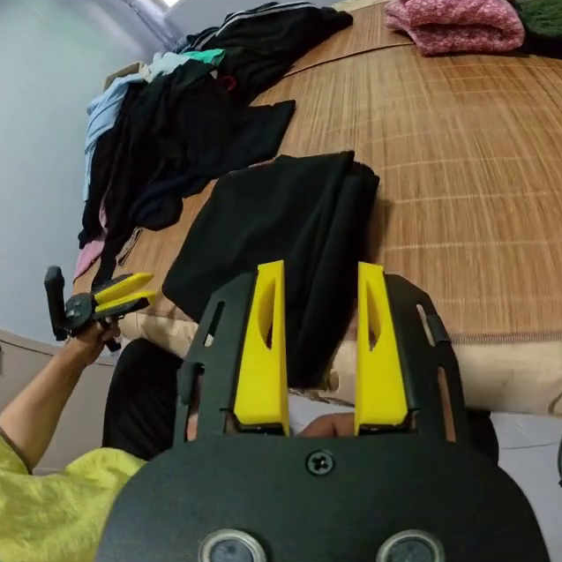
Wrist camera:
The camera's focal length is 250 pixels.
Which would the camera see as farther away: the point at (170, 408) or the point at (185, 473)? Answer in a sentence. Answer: The point at (170, 408) is the more distant one.
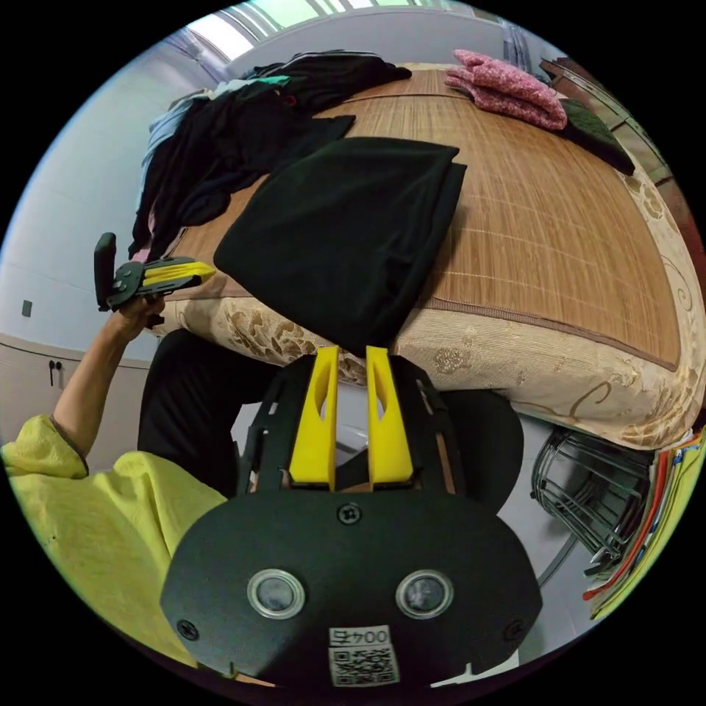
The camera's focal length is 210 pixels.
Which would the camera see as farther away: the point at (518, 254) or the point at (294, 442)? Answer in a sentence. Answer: The point at (518, 254) is the more distant one.
